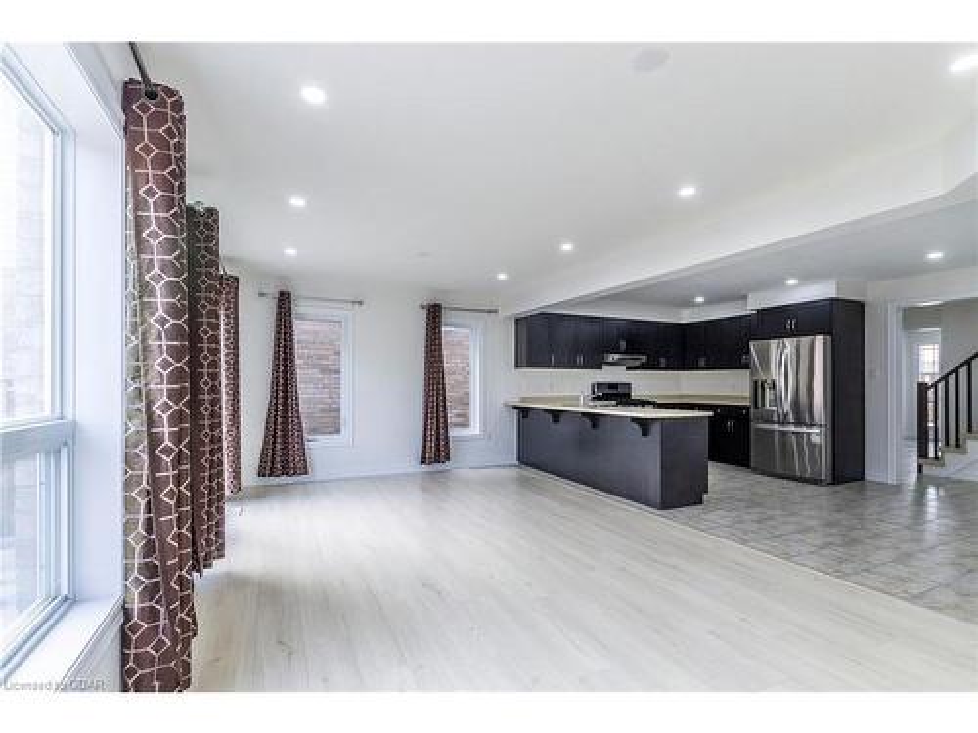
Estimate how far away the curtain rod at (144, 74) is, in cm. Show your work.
Endpoints: (128, 42), (153, 99)
Actual span ~ 22.6 cm
Span in pixels = sqrt((153 - 128)**2 + (99 - 42)**2) = 62 px
Focal length ~ 500 px
Distance = focal length * actual span / span in pixels = 500 * 22.6 / 62 = 182.3 cm
